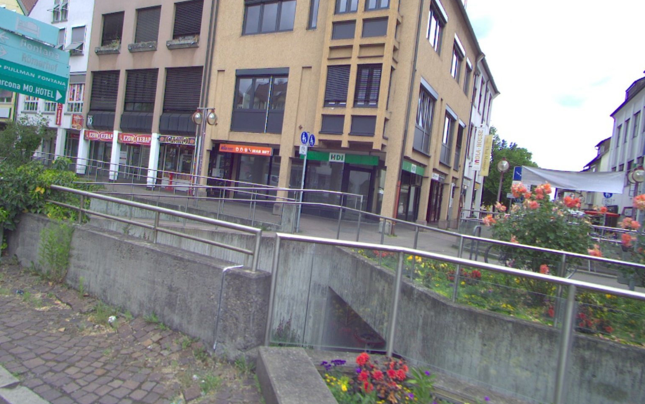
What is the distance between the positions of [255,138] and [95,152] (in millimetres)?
20948

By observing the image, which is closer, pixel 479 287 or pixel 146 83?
pixel 479 287

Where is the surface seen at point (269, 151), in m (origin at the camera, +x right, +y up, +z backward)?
(-2.41, 2.18, -18.55)

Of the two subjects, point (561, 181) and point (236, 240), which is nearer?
point (236, 240)

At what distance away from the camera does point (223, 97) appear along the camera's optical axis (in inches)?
775

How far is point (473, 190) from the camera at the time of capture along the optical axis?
103 ft

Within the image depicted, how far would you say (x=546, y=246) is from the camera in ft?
19.6

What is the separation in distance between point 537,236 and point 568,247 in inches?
15.7

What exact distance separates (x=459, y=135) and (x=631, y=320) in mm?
20707

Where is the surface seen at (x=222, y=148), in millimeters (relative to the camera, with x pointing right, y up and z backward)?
(-4813, 2443, -19740)

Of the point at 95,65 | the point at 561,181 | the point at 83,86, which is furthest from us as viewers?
the point at 83,86

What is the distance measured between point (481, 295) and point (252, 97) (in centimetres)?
1504

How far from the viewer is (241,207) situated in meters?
19.6

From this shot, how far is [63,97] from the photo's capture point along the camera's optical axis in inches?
188

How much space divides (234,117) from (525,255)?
51.7ft

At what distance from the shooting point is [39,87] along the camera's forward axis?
4538 millimetres

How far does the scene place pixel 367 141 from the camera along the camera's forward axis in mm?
15395

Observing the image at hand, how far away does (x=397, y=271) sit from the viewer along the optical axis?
7.56 meters

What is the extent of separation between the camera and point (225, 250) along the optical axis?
11645 millimetres

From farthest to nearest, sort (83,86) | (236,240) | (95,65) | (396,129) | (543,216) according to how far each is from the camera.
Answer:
(83,86) → (95,65) → (396,129) → (236,240) → (543,216)

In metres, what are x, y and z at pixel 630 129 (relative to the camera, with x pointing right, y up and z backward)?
(22.29, 5.05, -31.24)

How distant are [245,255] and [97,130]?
64.1 feet

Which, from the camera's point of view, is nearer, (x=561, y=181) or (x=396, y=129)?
(x=396, y=129)
